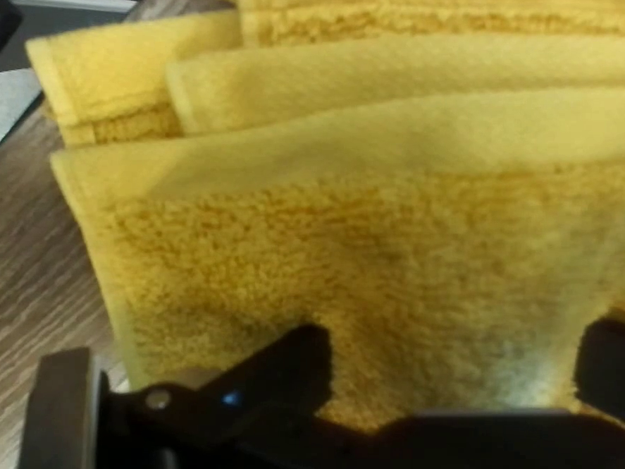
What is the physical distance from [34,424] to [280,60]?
83mm

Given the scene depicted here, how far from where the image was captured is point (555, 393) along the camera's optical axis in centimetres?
14.1

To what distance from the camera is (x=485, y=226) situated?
4.67 inches

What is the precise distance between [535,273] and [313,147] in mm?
62

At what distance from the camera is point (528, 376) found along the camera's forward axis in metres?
0.137

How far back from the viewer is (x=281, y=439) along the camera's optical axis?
0.267ft

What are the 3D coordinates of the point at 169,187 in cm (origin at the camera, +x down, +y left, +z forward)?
(-1.1, 3.3, 12.2)

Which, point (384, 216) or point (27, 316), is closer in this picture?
point (384, 216)

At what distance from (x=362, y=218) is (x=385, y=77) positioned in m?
0.032

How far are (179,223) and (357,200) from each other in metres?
0.042

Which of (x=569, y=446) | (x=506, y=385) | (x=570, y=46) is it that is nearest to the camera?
(x=569, y=446)

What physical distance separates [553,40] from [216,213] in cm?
8.5

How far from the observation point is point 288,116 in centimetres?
11.8

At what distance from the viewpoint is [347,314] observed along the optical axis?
13.5 cm

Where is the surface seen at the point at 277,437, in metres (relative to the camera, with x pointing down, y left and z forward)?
(0.032, 0.005, 0.082)

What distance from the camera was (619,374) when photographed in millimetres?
118

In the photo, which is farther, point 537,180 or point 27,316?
point 27,316

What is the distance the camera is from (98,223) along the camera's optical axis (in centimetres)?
12.4

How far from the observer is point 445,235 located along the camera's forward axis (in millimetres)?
120

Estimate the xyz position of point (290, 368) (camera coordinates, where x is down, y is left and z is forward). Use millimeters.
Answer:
(31, 5, 119)

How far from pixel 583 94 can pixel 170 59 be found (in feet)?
0.299

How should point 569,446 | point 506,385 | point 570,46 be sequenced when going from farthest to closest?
point 506,385
point 570,46
point 569,446
